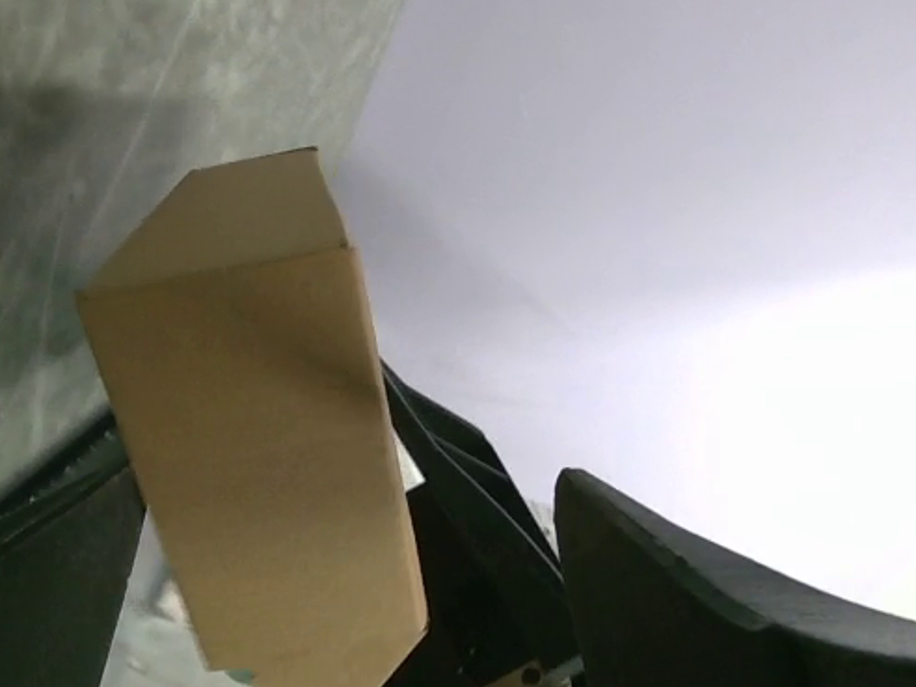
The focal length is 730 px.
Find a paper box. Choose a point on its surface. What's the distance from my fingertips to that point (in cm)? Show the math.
Where the fingertips would meet: pixel (346, 476), depth ~ 14.9 cm
Paper box: pixel (226, 319), depth ~ 13.1 cm
Forward = object depth - fingertip depth = 13.1 - 14.9 = -1.8 cm
Right of the fingertips ~ -2.1 cm
Down from the fingertips ~ -3.0 cm
Distance = sqrt(forward**2 + right**2 + down**2) = sqrt((-1.8)**2 + (-2.1)**2 + (-3.0)**2) = 4.1 cm
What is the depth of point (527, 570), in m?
0.225
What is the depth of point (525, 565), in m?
0.226
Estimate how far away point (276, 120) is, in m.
0.458
